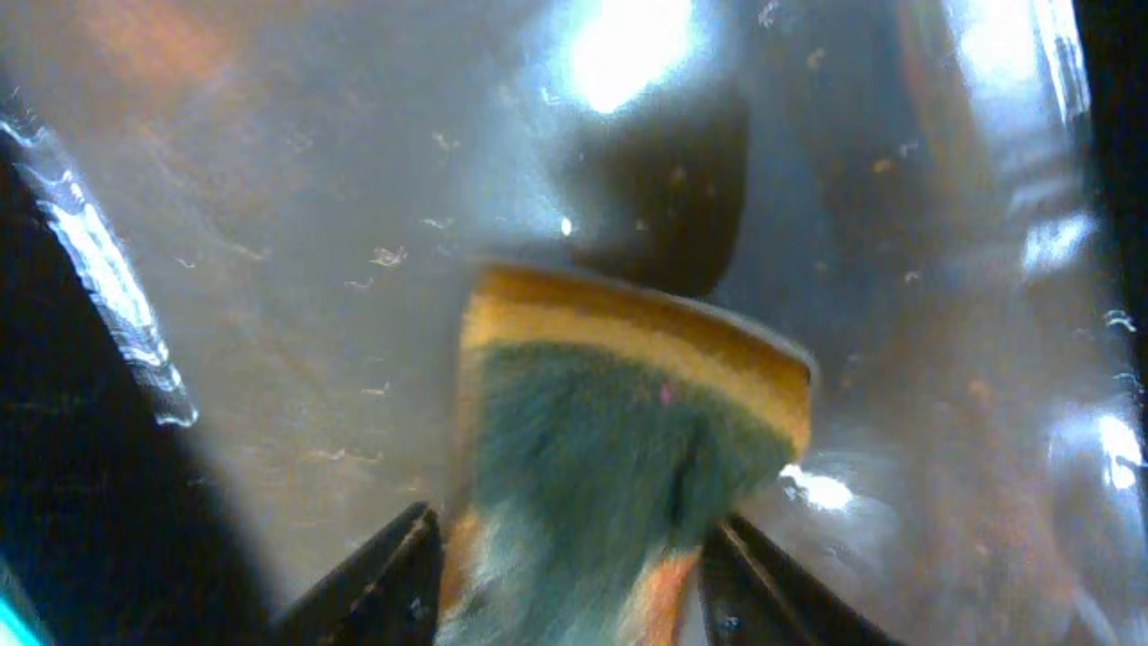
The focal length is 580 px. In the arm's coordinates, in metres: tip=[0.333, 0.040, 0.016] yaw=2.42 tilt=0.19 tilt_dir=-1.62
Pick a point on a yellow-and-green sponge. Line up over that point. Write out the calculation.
Yellow-and-green sponge: pixel (628, 431)
Where the gripper would land: (580, 473)
Offset right in the picture ≈ 0.010 m
Offset up in the picture ≈ 0.016 m
Picture right, in the arm's axes = (cos(yaw), sin(yaw)) = (cos(2.42), sin(2.42)) = (-0.751, 0.661)
Picture up, in the arm's axes = (-sin(yaw), cos(yaw)) = (-0.661, -0.751)
Move = offset right · picture right + offset up · picture up = 0.010 · (-0.751, 0.661) + 0.016 · (-0.661, -0.751) = (-0.018, -0.005) m
New position = tip + move = (0.333, 0.040) + (-0.018, -0.005) = (0.315, 0.035) m
Distance to move = √((-0.018)² + (-0.005)²) = 0.019 m
Lined up to begin with (within 0.02 m)? 0.019 < 0.02, so yes
